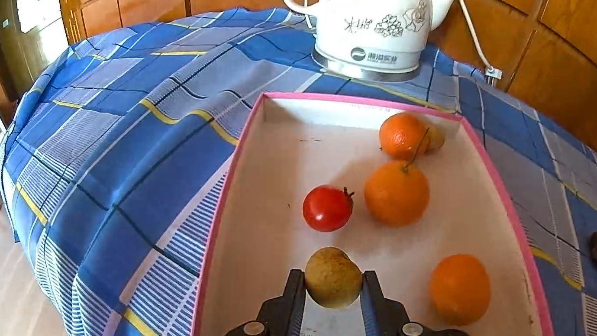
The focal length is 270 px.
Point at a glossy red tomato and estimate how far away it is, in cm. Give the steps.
Position in the image: (328, 208)
Endpoints: (302, 206), (352, 211)
Apparent size = √((352 - 302)² + (211 - 206)²) = 50 px
Physical size ≈ 2.8 cm
Distance from the camera = focal length · physical size / apparent size = 270 · 2.8 / 50 = 15.1 cm
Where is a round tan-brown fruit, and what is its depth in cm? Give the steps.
Position in the image: (333, 283)
Endpoints: (310, 256), (353, 302)
Apparent size = √((353 - 310)² + (302 - 256)²) = 63 px
Physical size ≈ 2.7 cm
Distance from the camera = focal length · physical size / apparent size = 270 · 2.7 / 63 = 11.6 cm
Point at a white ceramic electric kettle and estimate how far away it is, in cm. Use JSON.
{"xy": [372, 19], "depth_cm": 23.7}
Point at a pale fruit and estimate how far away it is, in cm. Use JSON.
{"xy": [437, 140], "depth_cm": 21.0}
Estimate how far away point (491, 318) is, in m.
0.14
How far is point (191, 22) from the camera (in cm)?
43.3
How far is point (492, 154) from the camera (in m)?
0.24
